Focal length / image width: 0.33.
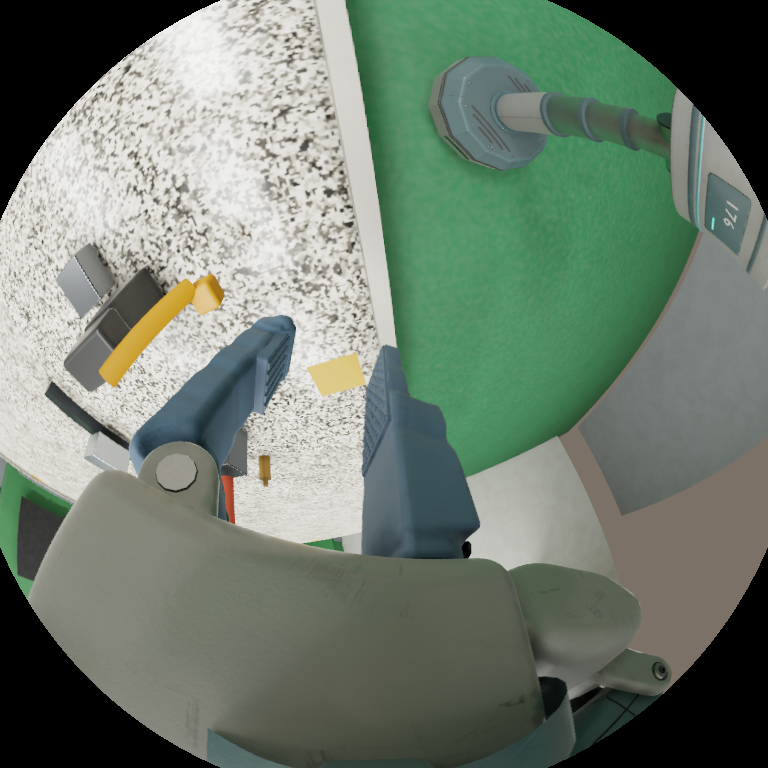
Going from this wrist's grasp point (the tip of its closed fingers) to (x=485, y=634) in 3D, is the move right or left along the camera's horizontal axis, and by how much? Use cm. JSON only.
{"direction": "right", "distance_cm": 2.2}

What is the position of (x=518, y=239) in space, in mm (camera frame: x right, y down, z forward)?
(756, -813, 1111)

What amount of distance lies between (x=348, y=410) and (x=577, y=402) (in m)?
5.229

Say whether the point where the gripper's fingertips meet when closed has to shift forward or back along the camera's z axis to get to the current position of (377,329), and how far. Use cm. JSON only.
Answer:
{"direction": "forward", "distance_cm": 14.0}

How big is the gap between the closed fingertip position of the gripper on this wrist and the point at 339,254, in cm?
14.0

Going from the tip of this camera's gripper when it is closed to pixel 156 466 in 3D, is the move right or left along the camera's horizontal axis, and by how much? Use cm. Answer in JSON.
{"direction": "left", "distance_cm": 4.3}

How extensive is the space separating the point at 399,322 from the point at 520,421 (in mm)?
3017

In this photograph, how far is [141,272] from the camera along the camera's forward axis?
0.457 ft

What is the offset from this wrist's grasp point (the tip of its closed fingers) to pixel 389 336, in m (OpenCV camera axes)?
(0.013, -0.047, 0.154)

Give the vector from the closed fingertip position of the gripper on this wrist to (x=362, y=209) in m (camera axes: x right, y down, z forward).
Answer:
(-0.011, -0.136, 0.030)

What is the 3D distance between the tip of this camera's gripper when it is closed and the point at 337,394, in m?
0.247

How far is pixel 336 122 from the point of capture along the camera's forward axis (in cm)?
11.7

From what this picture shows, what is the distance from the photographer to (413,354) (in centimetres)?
165.0

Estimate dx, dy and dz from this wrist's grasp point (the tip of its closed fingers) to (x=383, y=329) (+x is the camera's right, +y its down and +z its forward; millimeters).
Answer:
(6, -54, 143)

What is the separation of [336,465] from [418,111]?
1274 mm

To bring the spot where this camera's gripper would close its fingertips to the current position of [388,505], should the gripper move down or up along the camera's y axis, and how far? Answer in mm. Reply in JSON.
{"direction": "down", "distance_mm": 40}

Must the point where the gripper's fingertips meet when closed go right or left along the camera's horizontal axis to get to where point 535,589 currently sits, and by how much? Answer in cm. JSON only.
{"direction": "right", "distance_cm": 4.5}

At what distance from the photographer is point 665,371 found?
2.749 meters

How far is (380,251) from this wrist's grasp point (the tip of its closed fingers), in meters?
0.131

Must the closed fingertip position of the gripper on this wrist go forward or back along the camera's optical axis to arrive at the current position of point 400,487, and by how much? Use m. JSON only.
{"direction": "back", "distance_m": 0.090}
